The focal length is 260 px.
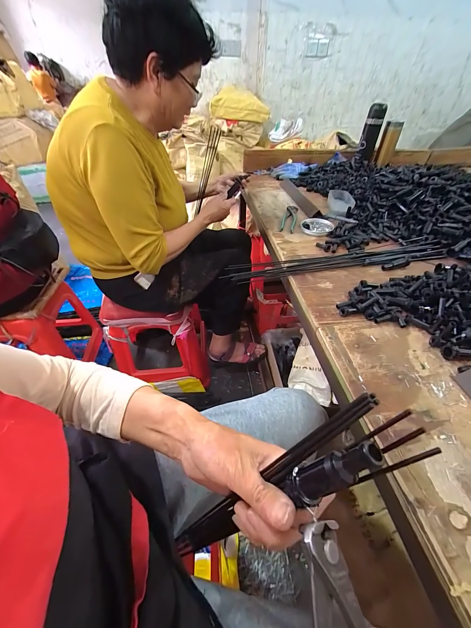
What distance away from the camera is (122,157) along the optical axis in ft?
1.790

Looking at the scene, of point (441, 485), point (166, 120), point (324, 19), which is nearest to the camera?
point (441, 485)

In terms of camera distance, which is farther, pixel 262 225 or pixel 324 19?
pixel 324 19

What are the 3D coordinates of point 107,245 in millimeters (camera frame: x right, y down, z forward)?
(-349, -185, 699)

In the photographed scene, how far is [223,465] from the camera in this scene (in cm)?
20.5

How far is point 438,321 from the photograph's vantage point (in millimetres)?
439

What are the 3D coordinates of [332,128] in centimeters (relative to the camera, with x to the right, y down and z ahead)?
(86.4, -166.3, 230.1)

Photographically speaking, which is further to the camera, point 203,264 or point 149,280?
point 203,264

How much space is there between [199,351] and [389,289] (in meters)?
0.779

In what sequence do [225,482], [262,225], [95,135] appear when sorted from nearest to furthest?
[225,482] → [95,135] → [262,225]

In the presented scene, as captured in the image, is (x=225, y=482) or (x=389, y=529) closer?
(x=225, y=482)

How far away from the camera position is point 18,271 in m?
0.777

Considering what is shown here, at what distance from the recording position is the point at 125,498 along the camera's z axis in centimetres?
34.6

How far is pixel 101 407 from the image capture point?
12.24 inches

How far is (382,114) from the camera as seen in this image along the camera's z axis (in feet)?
3.108

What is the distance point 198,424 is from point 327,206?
850mm

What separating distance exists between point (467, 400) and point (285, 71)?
2.618 m

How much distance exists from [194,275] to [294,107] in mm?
2151

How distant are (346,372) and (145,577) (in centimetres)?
35.1

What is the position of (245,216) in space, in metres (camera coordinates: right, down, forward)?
(0.043, -0.438, 1.158)

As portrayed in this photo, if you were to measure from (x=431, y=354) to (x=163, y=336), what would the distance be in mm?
1153

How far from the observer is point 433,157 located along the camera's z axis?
3.554 feet

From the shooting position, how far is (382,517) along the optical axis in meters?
0.818
